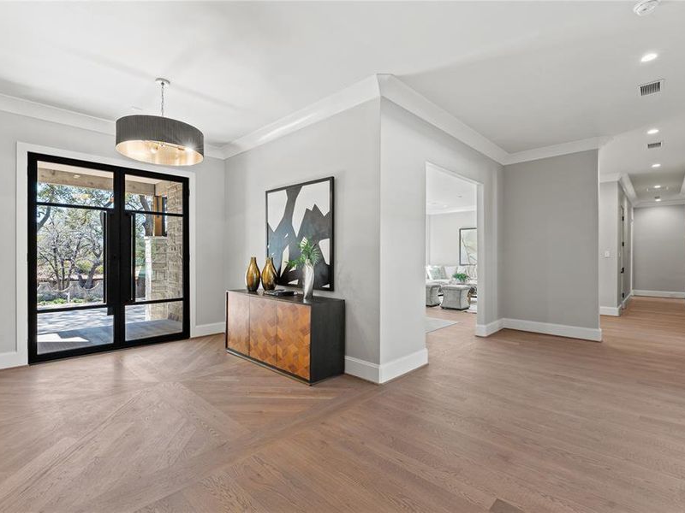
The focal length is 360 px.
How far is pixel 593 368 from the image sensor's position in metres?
3.80

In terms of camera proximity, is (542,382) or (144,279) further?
(144,279)

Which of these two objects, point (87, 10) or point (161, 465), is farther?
point (87, 10)

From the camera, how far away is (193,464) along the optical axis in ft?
6.68

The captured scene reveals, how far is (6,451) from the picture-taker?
2.13 meters

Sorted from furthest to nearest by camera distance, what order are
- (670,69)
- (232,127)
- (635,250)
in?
(635,250) → (232,127) → (670,69)

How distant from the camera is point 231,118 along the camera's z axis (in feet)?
13.9

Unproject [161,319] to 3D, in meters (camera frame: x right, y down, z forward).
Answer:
(-2.51, 0.87, 4.87)

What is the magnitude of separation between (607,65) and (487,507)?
11.6 feet

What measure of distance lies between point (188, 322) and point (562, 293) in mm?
5448

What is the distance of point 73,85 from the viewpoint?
11.2ft

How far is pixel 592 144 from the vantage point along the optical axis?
4.99 m

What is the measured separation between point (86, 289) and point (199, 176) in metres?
2.10

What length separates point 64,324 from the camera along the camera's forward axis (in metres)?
4.06

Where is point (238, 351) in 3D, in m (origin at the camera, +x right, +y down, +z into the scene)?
(-1.23, 1.13, 4.18)

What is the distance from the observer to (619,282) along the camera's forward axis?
23.5 feet

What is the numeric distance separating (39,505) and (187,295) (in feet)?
11.7

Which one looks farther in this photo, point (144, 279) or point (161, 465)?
point (144, 279)

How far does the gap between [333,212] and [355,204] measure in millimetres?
299

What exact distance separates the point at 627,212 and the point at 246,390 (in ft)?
32.2

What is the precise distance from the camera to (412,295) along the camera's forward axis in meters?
3.80

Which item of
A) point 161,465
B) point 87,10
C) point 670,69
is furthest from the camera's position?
point 670,69

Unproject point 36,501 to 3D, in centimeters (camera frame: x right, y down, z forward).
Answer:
(-149, 120, 171)
